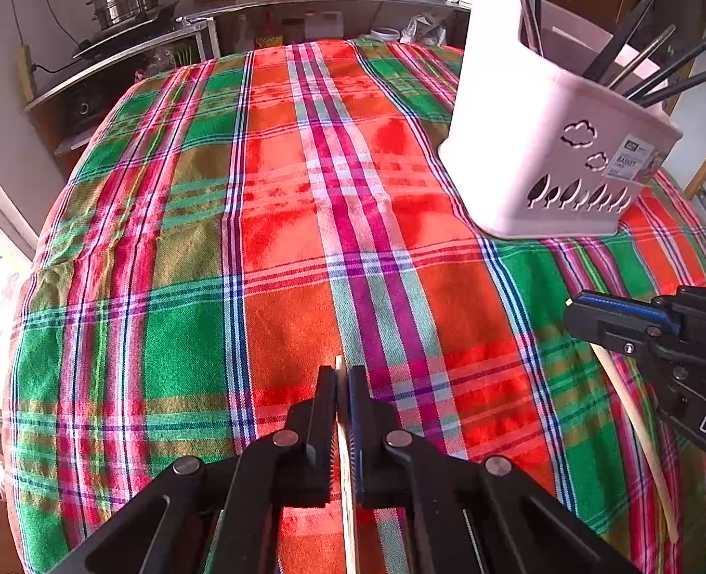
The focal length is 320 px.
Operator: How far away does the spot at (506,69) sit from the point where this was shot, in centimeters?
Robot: 11.8
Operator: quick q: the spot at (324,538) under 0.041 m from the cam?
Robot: No
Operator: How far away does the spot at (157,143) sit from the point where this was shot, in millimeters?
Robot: 217
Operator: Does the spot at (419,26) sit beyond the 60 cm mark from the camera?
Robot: Yes
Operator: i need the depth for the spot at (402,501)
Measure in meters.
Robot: 0.065
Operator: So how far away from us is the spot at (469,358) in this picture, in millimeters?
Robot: 137
